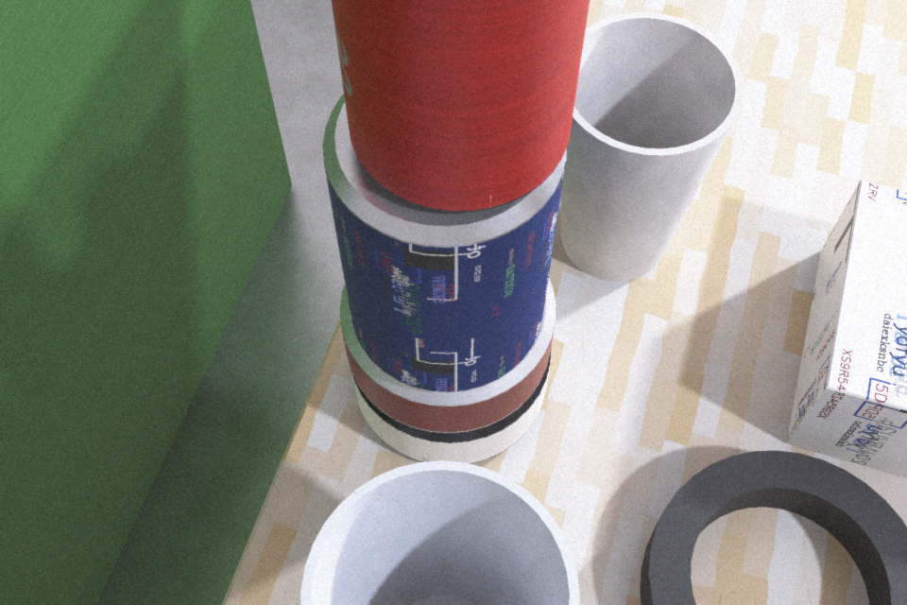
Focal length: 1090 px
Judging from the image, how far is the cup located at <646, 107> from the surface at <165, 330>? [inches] 30.9 inches
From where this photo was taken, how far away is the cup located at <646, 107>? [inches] 18.9 inches
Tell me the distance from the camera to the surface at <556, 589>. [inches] 13.6 inches
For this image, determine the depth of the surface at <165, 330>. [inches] 45.3 inches
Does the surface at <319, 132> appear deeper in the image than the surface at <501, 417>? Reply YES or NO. YES
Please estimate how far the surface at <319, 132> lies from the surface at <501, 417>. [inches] 43.1 inches
